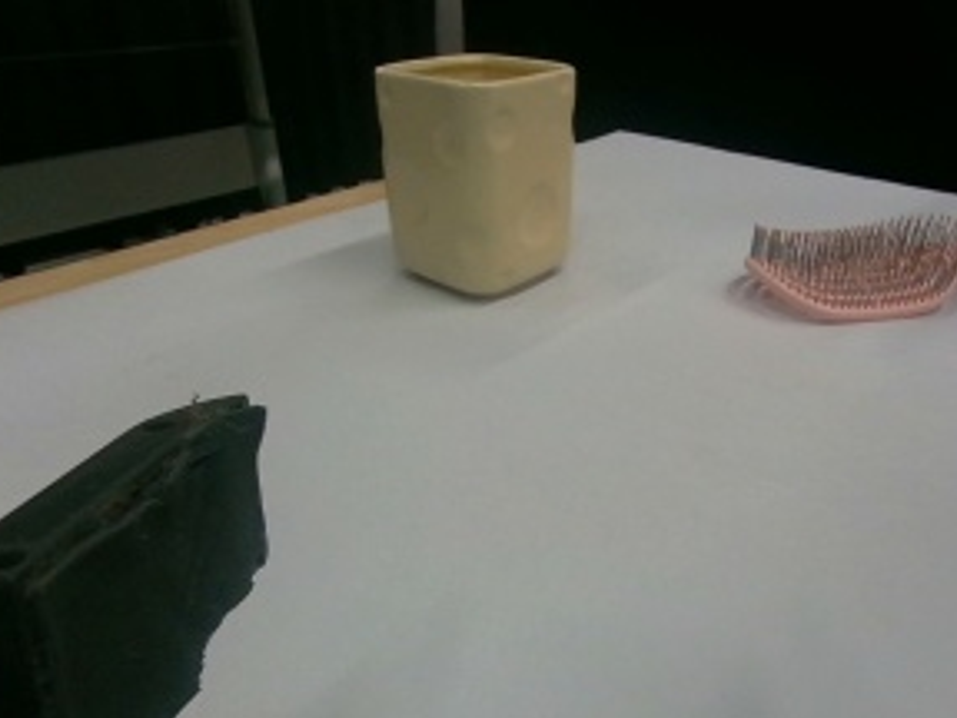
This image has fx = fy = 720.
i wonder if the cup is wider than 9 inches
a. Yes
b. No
b.
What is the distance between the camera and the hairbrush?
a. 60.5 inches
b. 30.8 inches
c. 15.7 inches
c.
